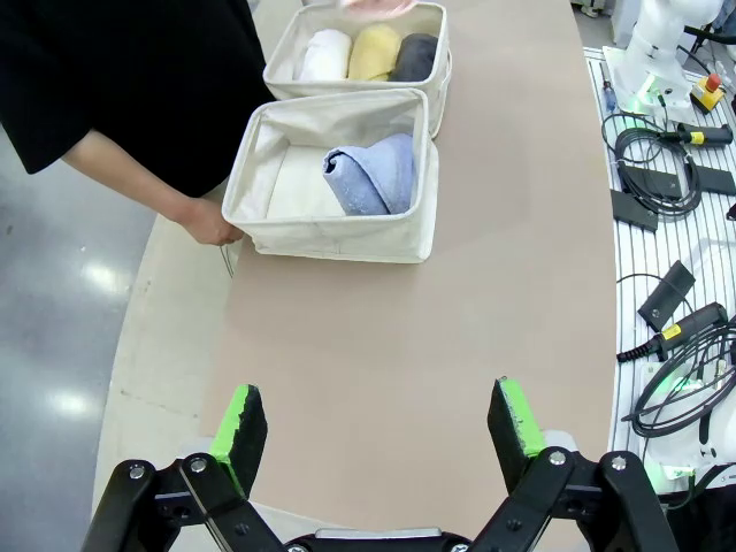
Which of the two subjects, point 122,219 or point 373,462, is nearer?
point 373,462

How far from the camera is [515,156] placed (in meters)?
0.64

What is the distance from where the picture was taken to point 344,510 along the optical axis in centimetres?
51.3

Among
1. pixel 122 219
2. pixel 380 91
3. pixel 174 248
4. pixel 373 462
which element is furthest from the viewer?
pixel 122 219

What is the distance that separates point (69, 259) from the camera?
1.91m

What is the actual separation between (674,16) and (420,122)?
651 mm

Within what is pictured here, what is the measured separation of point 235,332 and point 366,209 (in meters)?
0.28

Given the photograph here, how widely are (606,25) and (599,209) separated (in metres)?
2.14

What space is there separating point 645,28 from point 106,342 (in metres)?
2.28

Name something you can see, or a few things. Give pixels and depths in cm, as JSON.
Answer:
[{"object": "dark grey roll", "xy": [414, 55], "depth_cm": 63.6}]

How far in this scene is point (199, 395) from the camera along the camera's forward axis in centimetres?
150.8

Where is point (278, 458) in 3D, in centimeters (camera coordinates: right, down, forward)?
(-12.5, 25.4, 55.0)

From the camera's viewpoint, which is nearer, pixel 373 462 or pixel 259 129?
pixel 373 462

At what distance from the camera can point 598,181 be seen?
1.980 feet

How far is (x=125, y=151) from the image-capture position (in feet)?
1.97

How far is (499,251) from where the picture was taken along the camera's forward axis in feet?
1.95

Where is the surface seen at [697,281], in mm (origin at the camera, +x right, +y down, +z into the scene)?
(665, 2, 651)

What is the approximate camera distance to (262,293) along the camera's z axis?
25.01 inches
